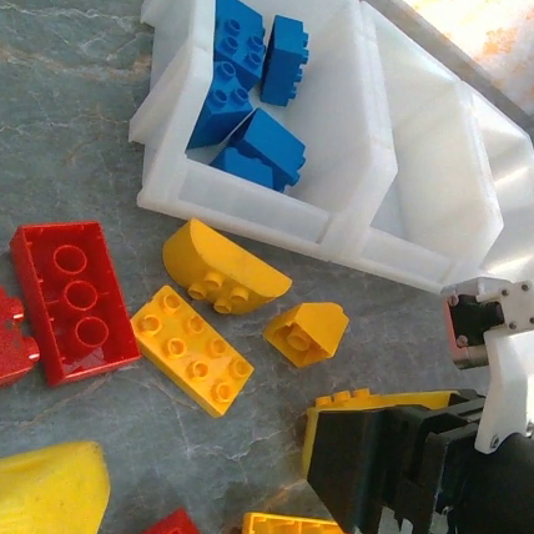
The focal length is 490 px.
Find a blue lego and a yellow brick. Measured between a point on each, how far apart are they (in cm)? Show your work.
Blue lego: at (286, 56), depth ≈ 31.6 cm
Yellow brick: at (220, 272), depth ≈ 24.1 cm
Offset across the image ≈ 14.4 cm
Depth offset = 31.6 - 24.1 = 7.5 cm
Straight-line distance = √(offset across the image² + depth offset²) = √(14.4² + 7.5²) = 16.2 cm
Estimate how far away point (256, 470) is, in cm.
25.0
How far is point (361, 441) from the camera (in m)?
0.22
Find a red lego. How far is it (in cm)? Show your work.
Location: (61, 260)
Edges: (52, 224), (95, 373)
Apparent size = √((95 - 52)² + (373 - 224)²) = 155 px
True size ≈ 6.4 cm
Distance from the camera = focal length · true size / apparent size = 490 · 6.4 / 155 = 20.2 cm
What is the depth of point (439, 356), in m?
0.39
